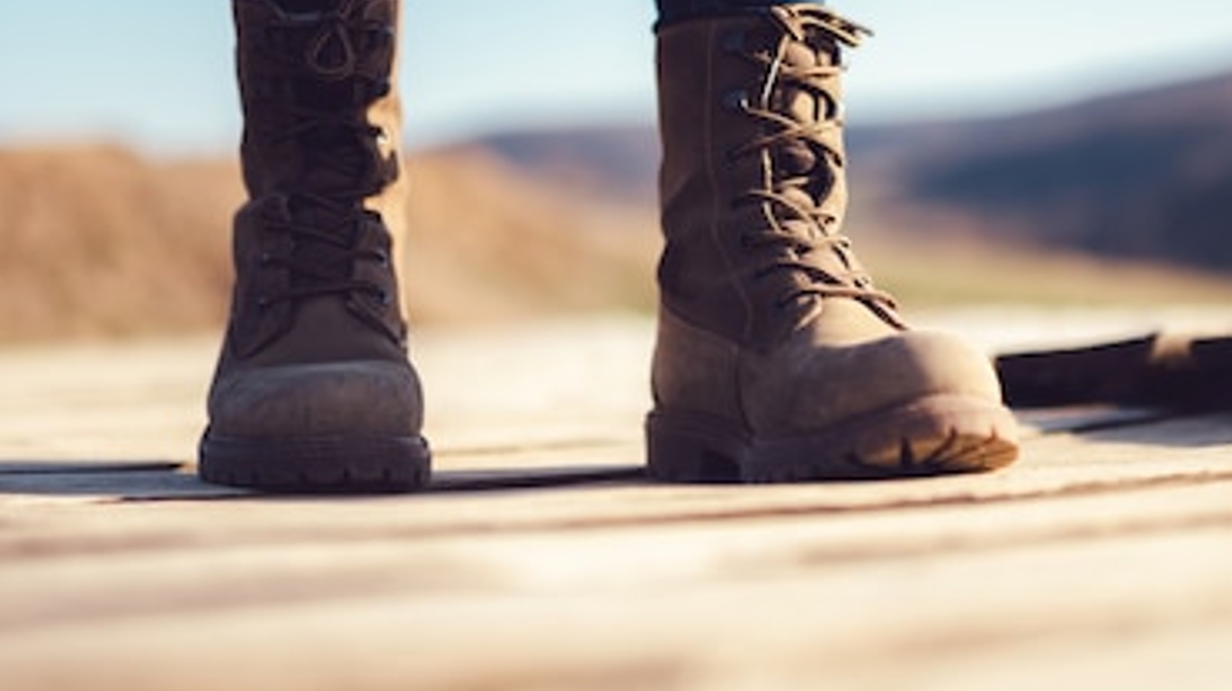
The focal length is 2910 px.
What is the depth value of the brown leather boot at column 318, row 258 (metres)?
1.54 m
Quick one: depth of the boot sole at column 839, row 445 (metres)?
1.39 m
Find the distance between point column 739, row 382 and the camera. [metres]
1.48 m
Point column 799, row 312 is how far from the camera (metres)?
1.47 m
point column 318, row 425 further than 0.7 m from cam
yes
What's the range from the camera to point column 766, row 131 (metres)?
1.51 m
